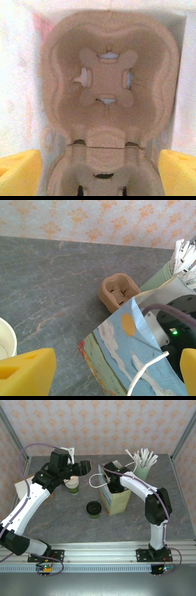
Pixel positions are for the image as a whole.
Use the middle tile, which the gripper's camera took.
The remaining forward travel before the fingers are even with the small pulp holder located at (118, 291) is 38 centimetres.
